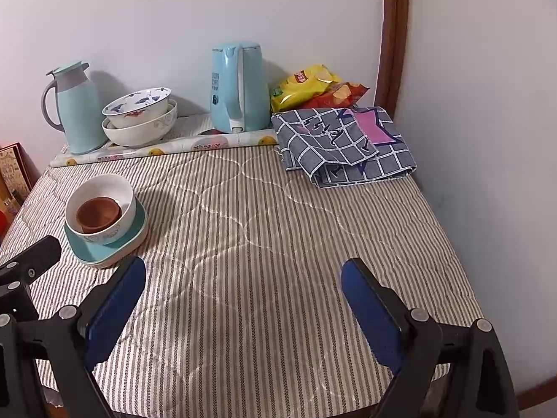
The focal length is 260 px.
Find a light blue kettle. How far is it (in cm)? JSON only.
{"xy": [239, 94], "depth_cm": 51.8}
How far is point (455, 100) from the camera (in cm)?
39.6
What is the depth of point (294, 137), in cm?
46.9
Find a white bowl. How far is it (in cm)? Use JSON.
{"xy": [111, 185], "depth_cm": 39.4}
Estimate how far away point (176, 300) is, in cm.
31.4
